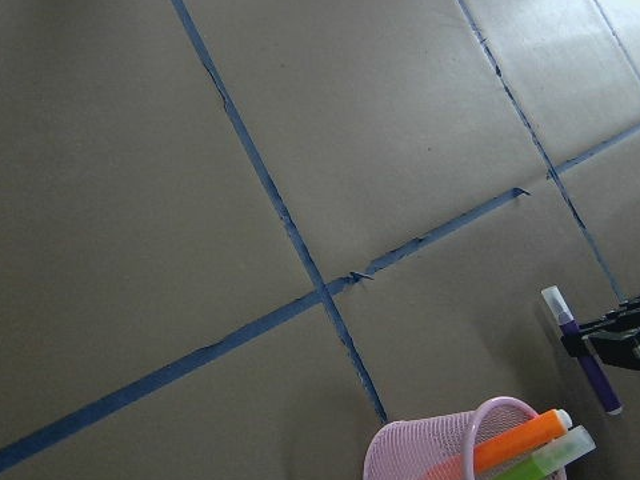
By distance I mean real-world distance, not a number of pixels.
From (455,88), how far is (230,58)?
0.281 meters

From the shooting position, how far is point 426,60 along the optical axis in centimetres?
64.8

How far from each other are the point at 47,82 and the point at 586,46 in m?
0.792

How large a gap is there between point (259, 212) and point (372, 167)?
13.5 cm

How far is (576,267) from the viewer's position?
2.245 feet

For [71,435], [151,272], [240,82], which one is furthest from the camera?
[240,82]

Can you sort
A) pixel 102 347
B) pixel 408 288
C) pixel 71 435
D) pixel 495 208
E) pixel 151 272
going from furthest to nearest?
1. pixel 495 208
2. pixel 408 288
3. pixel 151 272
4. pixel 102 347
5. pixel 71 435

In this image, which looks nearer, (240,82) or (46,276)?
(46,276)

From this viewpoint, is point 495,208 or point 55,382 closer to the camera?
point 55,382

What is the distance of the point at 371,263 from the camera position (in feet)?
1.646

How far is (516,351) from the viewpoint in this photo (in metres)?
0.573

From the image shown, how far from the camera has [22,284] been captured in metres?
0.339

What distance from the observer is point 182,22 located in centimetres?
46.8

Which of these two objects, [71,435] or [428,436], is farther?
[428,436]

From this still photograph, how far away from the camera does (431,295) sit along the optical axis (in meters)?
0.532

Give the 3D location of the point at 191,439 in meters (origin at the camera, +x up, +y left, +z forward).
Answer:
(-0.117, 0.075, 0.367)

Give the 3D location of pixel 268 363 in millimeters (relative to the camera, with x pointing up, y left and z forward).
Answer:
(-82, 34, 415)

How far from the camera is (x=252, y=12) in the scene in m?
0.517

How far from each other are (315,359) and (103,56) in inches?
10.06

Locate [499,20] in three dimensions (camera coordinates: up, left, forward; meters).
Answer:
(0.278, -0.227, 0.775)

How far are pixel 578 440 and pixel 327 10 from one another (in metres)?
0.418

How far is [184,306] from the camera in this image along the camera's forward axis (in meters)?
0.392

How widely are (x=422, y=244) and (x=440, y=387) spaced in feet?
0.399
